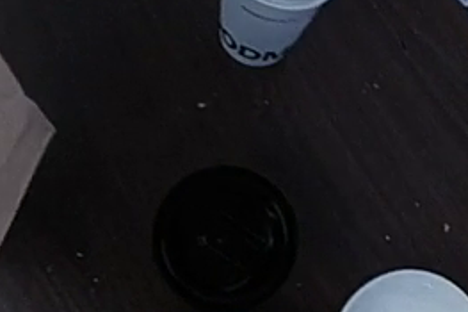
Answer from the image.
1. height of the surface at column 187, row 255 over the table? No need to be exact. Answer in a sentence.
Measured up from the table, the surface at column 187, row 255 is at 7 centimetres.
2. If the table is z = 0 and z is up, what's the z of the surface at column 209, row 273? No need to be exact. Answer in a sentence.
The surface at column 209, row 273 is 6 centimetres above the table.
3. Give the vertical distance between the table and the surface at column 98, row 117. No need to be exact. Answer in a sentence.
Relative to the table, the height of the surface at column 98, row 117 is 0 centimetres.
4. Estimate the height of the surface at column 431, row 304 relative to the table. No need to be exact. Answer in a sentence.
Relative to the table, the height of the surface at column 431, row 304 is 5 centimetres.
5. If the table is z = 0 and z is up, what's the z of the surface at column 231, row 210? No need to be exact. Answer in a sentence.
The surface at column 231, row 210 is 7 centimetres above the table.
